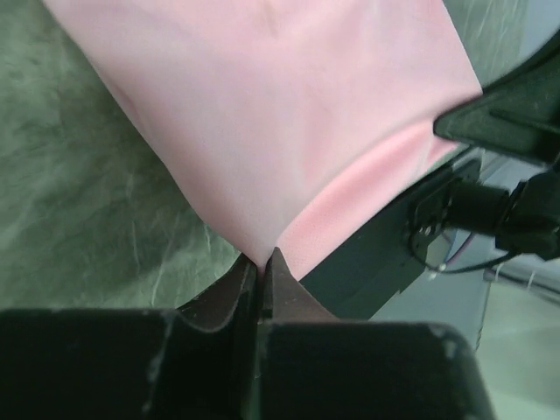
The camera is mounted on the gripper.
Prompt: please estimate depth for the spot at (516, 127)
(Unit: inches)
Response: Roughly 8.8 inches from the viewpoint.

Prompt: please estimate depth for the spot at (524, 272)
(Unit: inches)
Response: Roughly 25.9 inches from the viewpoint.

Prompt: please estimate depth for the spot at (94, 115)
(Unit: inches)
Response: Roughly 5.7 inches from the viewpoint.

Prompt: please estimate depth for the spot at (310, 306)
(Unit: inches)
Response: Roughly 3.2 inches from the viewpoint.

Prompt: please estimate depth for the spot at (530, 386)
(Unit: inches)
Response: Roughly 33.5 inches from the viewpoint.

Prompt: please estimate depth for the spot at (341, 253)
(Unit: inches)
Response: Roughly 11.9 inches from the viewpoint.

